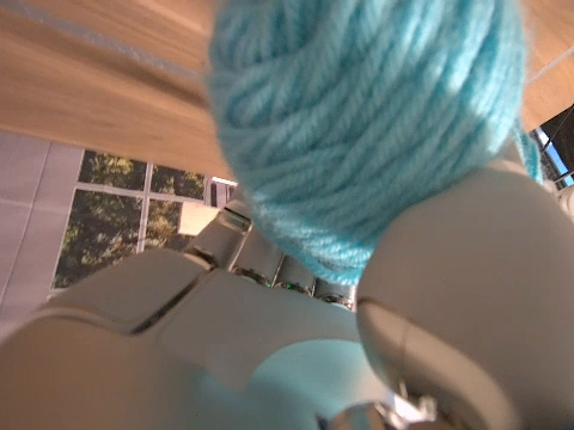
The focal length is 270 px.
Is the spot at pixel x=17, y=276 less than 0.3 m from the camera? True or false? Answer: false
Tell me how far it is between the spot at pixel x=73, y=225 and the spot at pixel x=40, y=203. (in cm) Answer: 6.0 cm
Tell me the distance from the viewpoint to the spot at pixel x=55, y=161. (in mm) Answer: 595 mm
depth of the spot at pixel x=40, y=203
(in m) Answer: 0.551 m
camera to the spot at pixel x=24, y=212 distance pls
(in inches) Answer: 21.1 in
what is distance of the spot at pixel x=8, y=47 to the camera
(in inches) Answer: 17.6 in
